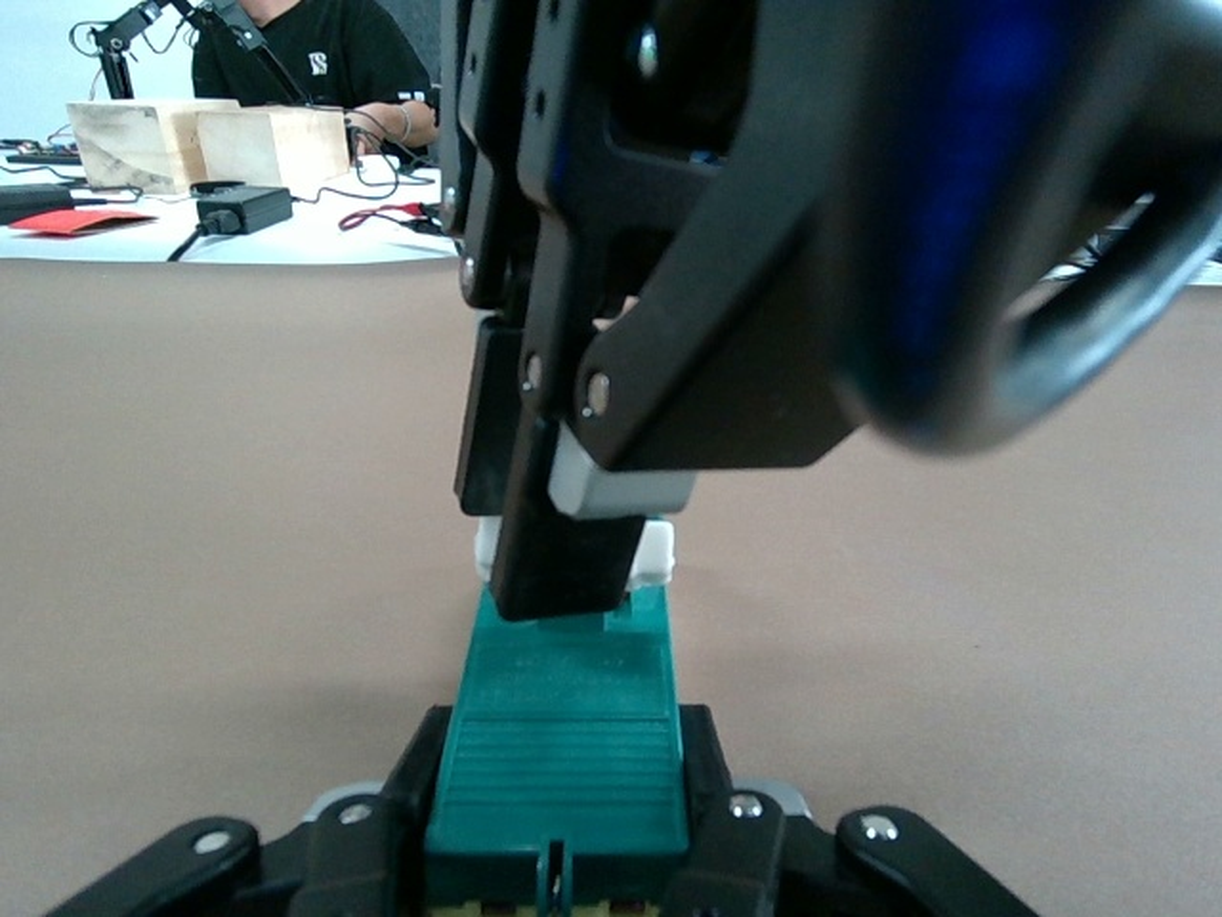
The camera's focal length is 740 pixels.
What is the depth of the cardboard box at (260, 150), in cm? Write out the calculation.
Actual span ≈ 18.3 cm
Opposite edges: (203, 150), (346, 150)
Span in pixels = 346 − 203 = 143 px
Depth = focal length × actual span / span in pixels = 740 × 18.3 / 143 = 94.7 cm
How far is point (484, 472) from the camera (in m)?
0.152
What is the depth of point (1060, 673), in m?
0.194
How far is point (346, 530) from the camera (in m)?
0.245
